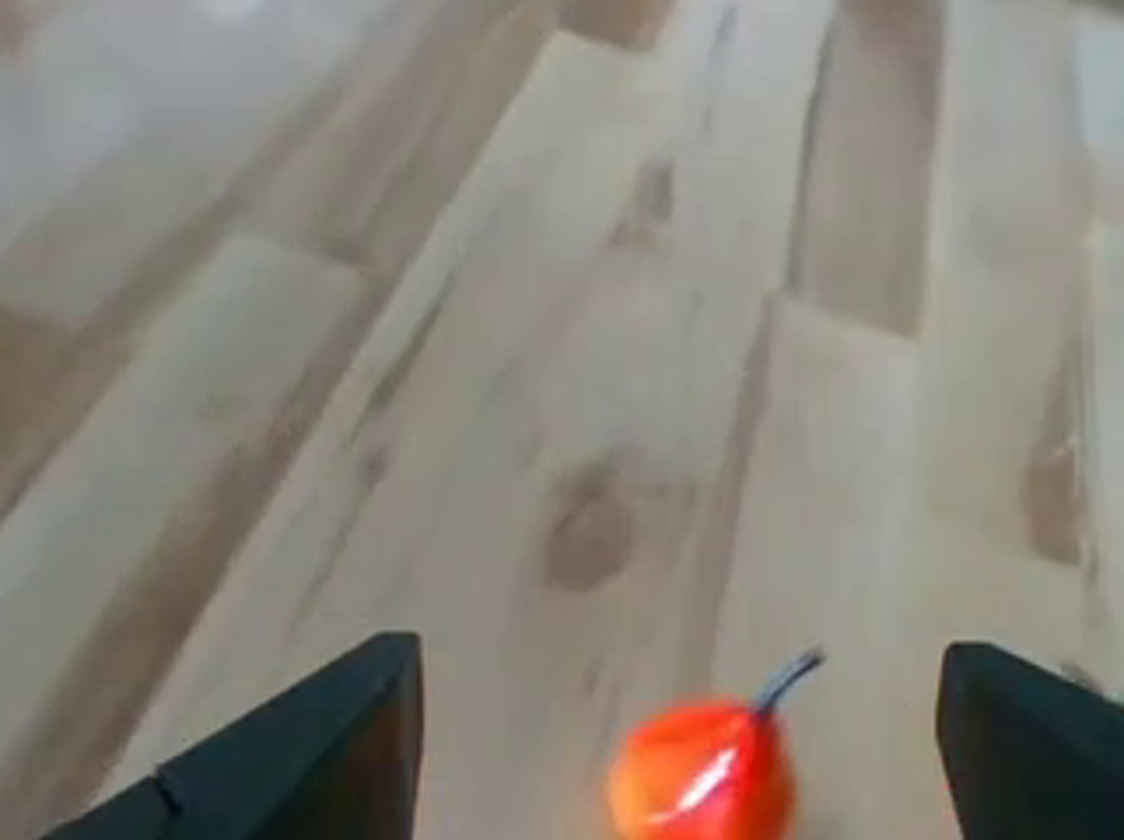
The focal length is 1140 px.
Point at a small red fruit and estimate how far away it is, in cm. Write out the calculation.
Location: (702, 792)
Opposite edges: (622, 744), (791, 777)
Apparent size = √((791 - 622)² + (777 - 744)²) = 172 px
Actual size ≈ 2.9 cm
Distance from the camera = focal length · actual size / apparent size = 1140 · 2.9 / 172 = 19.2 cm
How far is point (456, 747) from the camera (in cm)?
20.6
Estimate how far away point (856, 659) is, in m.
0.235
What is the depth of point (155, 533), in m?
0.223
